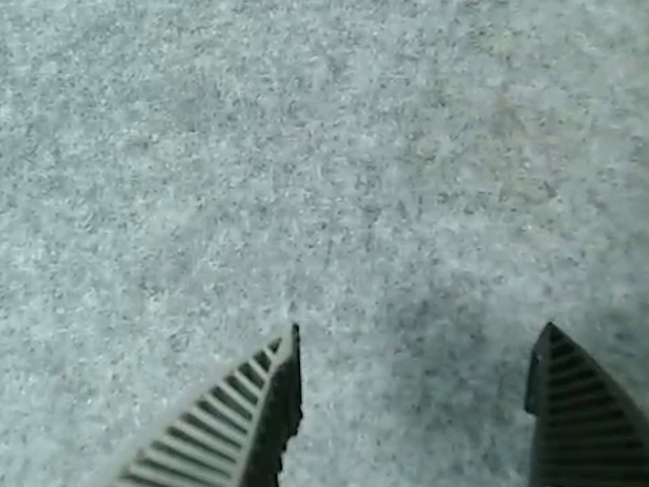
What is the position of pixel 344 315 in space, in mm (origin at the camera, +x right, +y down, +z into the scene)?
(5, 18, 157)

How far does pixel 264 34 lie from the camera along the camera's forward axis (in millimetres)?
190

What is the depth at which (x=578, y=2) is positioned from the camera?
16.4 centimetres

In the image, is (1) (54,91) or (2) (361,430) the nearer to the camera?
(2) (361,430)

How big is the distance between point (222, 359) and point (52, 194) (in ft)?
0.26

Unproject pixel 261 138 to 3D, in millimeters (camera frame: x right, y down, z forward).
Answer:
(-18, -31, 179)

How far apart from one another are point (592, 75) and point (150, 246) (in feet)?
0.43

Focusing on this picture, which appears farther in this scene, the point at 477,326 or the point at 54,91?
the point at 54,91

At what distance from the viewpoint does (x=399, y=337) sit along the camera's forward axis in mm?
152

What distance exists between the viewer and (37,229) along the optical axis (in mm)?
193

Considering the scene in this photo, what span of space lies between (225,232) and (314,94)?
4.8cm

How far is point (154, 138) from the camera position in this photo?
190 millimetres

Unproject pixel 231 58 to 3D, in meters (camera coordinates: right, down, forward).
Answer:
(-0.029, -0.057, 0.190)

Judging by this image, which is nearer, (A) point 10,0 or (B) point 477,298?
(B) point 477,298

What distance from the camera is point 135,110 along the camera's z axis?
0.20m

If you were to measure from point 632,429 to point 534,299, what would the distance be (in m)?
0.05

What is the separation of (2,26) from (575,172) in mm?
201

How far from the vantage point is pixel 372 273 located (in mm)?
158

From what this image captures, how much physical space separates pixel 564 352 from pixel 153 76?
14.8 cm

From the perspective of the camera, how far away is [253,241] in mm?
170

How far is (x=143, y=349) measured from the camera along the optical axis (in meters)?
0.17
